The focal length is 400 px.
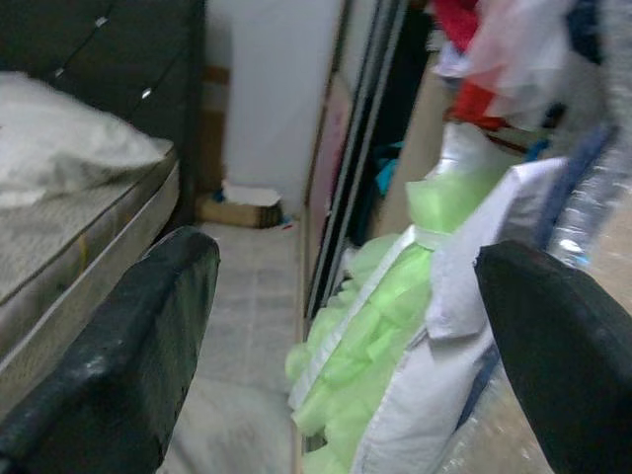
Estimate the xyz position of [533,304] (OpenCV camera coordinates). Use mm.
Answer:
(43, 15, 79)

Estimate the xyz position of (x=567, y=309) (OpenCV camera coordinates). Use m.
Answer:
(0.044, 0.014, 0.070)

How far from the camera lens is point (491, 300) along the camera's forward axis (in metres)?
0.097

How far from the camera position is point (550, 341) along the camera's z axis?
75mm

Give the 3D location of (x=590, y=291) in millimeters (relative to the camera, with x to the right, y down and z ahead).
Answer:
(49, 11, 72)

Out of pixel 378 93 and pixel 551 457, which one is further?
pixel 378 93

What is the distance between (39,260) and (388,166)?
78.8cm

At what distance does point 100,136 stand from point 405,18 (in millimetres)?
752

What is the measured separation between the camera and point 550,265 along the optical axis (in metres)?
0.079

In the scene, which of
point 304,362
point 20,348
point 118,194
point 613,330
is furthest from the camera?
point 118,194

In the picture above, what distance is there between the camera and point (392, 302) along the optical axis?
2.170ft

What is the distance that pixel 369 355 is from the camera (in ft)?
2.206

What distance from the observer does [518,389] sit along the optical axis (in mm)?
86

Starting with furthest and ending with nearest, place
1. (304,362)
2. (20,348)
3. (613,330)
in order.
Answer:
1. (304,362)
2. (20,348)
3. (613,330)

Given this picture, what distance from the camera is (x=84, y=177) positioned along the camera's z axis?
0.956m

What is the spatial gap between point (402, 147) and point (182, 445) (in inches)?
33.16

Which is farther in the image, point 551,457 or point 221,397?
point 221,397

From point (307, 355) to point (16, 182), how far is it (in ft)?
2.365

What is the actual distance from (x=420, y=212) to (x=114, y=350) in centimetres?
64.6

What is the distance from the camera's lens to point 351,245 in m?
1.094

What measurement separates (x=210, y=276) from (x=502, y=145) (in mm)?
612

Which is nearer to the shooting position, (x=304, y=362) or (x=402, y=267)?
(x=402, y=267)

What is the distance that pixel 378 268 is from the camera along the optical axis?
708mm
